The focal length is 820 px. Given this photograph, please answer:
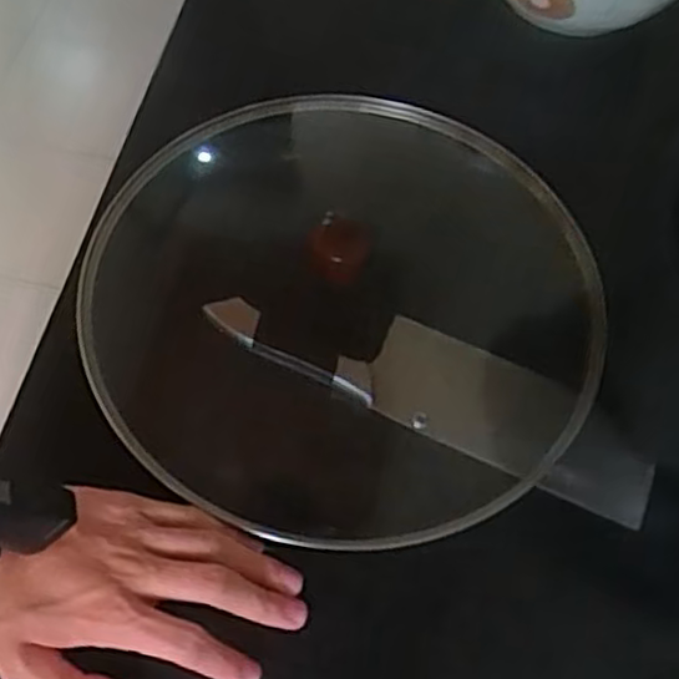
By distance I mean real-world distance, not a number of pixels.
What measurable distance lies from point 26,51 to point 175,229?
137.1cm

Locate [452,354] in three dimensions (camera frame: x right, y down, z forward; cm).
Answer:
(7.0, 0.9, 52.0)

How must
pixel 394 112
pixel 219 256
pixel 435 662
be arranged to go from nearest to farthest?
1. pixel 435 662
2. pixel 394 112
3. pixel 219 256

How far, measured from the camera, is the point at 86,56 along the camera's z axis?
6.130 ft

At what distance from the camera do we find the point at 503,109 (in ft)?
2.49

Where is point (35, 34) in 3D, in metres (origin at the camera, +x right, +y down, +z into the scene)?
(-0.721, -0.724, 1.850)

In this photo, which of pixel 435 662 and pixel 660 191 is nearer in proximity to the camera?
pixel 435 662

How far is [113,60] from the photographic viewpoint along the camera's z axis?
1.89 m

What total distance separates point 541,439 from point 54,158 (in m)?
1.40

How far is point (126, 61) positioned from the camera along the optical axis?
1884 millimetres

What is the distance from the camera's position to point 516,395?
51.5 cm

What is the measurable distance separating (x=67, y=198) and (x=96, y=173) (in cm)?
9.7

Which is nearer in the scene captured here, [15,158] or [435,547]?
[435,547]

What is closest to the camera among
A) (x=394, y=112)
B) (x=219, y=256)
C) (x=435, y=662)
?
(x=435, y=662)

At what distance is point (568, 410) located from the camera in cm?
51.0

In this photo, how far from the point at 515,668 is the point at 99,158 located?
4.461 ft

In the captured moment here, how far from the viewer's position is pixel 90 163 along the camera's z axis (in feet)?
5.23

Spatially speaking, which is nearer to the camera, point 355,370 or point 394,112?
point 355,370

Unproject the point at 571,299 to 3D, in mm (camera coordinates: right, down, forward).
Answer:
(162, -29, 592)

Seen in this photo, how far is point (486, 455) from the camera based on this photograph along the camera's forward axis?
501 mm

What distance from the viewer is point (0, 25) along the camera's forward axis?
1.80 m

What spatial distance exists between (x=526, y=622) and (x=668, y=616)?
0.260 feet

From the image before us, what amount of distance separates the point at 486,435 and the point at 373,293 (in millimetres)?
172
